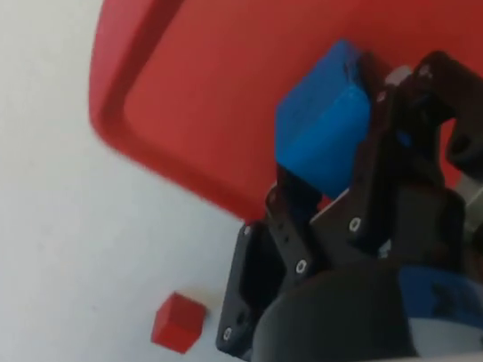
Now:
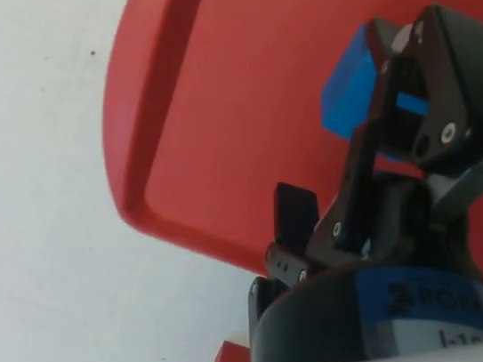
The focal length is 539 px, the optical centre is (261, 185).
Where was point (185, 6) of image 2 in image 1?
out of view
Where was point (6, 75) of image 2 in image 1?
out of view
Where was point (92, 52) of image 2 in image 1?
out of view
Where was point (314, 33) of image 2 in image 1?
out of view
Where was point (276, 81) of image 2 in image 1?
out of view
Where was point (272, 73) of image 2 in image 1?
out of view
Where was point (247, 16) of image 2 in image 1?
out of view
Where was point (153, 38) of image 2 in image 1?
out of view
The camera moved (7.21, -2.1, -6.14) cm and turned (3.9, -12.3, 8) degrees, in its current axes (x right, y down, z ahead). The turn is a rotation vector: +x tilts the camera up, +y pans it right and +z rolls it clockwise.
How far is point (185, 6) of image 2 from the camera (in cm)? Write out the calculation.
Match in image 1: out of view, so can't triangulate
Depth ≈ 30.4 cm
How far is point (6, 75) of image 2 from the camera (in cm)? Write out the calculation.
Match in image 1: out of view, so can't triangulate
Depth ≈ 35.1 cm
